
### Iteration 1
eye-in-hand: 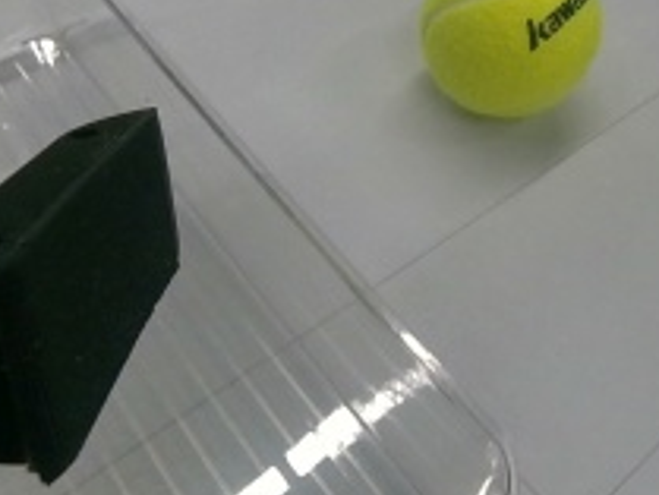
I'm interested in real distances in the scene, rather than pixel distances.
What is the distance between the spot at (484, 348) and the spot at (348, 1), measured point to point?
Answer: 175 mm.

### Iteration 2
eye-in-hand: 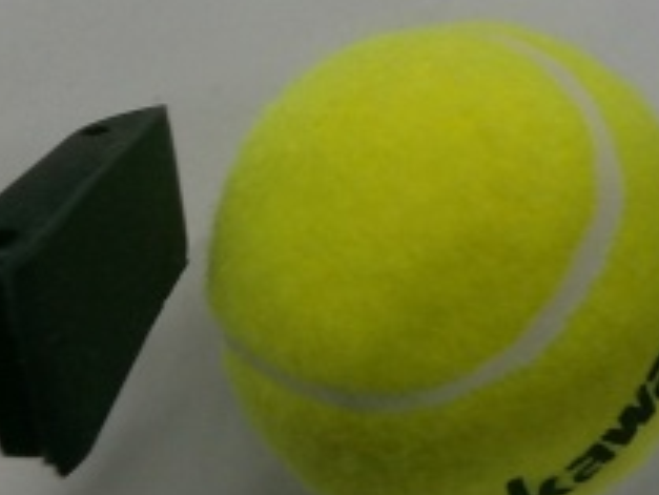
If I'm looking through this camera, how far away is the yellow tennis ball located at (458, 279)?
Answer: 62 mm.
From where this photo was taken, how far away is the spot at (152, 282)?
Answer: 92 mm.

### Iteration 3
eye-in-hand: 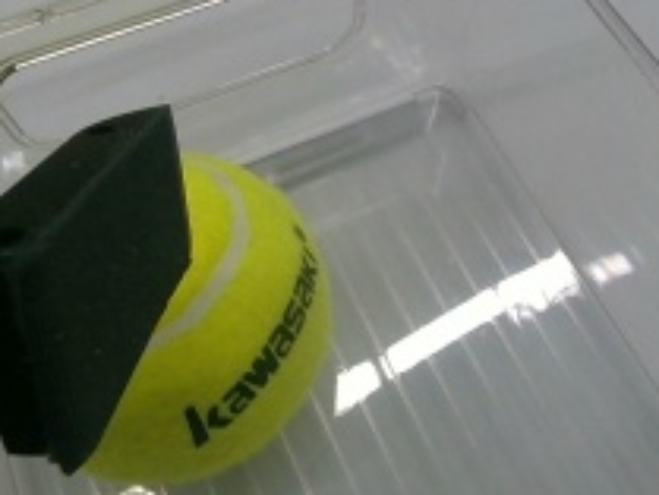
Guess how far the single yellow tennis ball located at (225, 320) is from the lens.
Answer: 121 mm.
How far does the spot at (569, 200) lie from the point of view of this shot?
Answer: 198 mm.
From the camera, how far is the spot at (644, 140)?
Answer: 206 mm.

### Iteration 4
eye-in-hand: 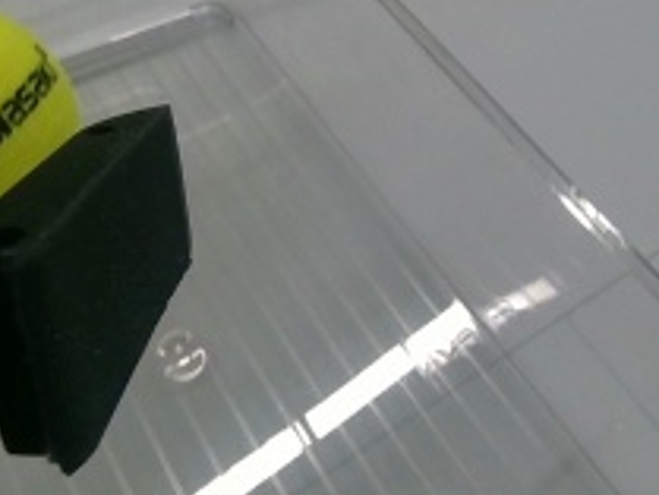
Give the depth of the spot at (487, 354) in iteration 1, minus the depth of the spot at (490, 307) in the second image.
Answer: 147 mm.
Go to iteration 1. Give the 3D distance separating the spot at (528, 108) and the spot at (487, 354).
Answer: 89 mm.
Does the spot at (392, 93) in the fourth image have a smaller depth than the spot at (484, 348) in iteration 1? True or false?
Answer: False.
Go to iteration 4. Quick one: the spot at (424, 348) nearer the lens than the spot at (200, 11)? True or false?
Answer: True.
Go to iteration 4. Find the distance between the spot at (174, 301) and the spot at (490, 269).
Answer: 93 mm.
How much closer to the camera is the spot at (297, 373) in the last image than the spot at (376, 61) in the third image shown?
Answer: 32 mm.
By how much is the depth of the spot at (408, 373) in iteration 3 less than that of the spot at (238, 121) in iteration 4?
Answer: 60 mm.
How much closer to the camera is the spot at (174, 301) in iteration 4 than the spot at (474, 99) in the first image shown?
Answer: 35 mm.
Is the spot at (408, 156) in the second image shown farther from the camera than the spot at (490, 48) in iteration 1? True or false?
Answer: False.
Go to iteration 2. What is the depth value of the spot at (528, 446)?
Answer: 66 mm.
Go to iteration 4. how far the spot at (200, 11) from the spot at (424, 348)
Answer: 158 mm.
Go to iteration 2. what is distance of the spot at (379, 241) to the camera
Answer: 64 mm.
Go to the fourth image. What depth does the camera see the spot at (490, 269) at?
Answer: 208 mm.
